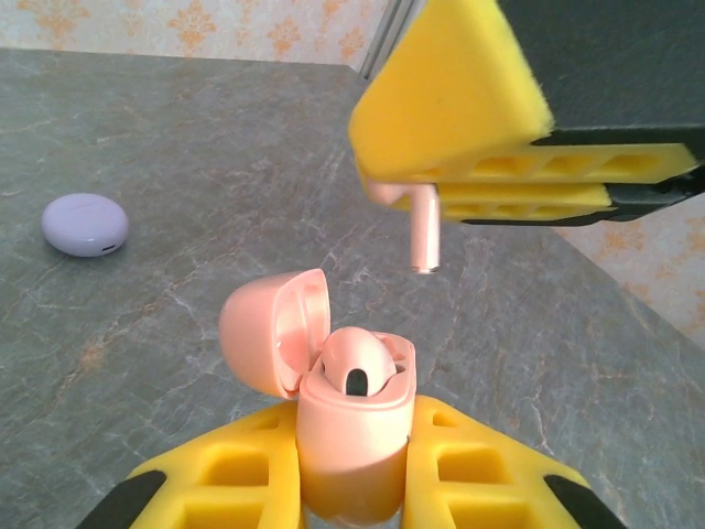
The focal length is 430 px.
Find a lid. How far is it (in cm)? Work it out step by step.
Pixel: (275, 320)
Edge pixels: (267, 278), (287, 398)
Size in the image = √((287 − 267)² + (398 − 278)²) = 122 px
Physical size ≈ 2.2 cm
Distance from the camera = focal length × physical size ÷ size in the image = 430 × 2.2 ÷ 122 = 7.8 cm
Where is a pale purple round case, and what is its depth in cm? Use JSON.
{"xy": [84, 225], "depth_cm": 27.2}
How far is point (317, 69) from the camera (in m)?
0.674
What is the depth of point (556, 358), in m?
0.397
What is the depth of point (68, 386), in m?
0.222
